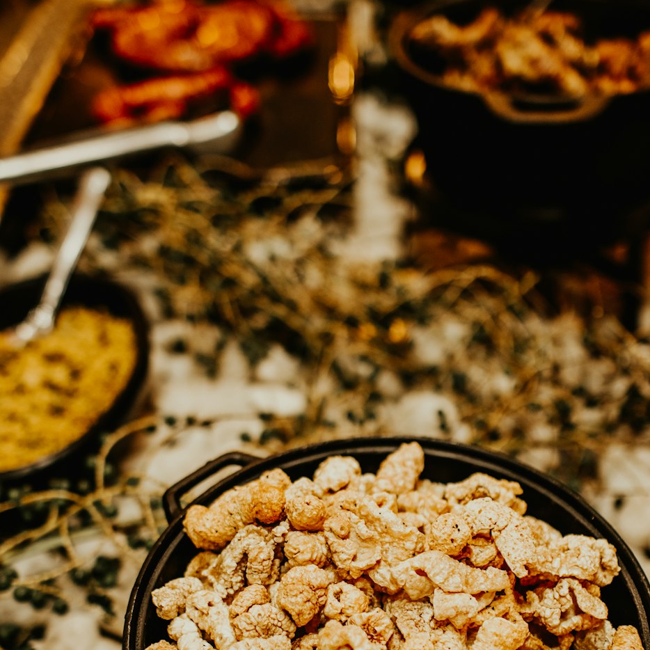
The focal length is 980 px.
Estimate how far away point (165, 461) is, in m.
0.693
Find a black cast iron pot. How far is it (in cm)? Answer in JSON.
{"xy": [551, 129], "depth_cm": 66.6}
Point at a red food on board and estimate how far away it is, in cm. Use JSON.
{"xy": [170, 97], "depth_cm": 89.8}
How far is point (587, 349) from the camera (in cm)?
79.2
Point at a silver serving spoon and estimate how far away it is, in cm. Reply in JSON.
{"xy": [65, 257], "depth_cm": 75.7}
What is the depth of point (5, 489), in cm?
62.3
